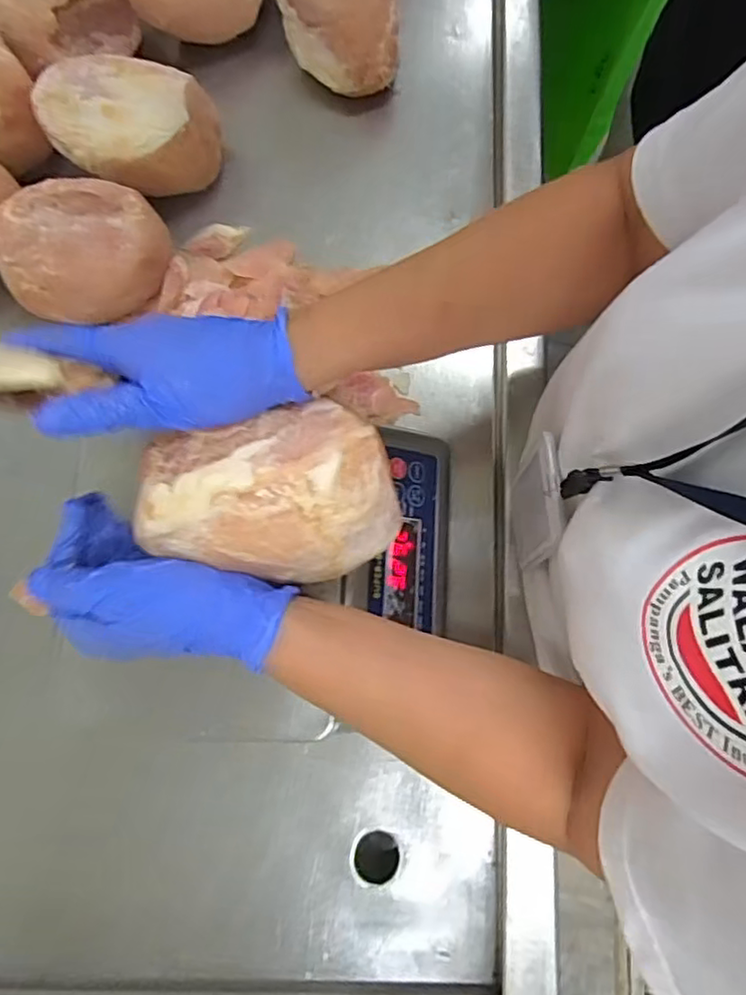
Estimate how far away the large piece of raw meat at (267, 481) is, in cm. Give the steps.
Endpoints: (133, 512), (402, 514)
Real size ≈ 15.6 cm
Size in pixels = √((402 − 133)² + (514 − 512)²) = 269 px
Focal length ≈ 620 px
Depth = focal length × real size / size in pixels = 620 × 15.6 / 269 = 36.0 cm
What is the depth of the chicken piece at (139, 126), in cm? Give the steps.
Endpoints: (33, 86), (223, 157)
Real size ≈ 18.7 cm
Size in pixels = √((223 − 33)² + (157 − 86)²) = 203 px
Depth = focal length × real size / size in pixels = 620 × 18.7 / 203 = 57.1 cm
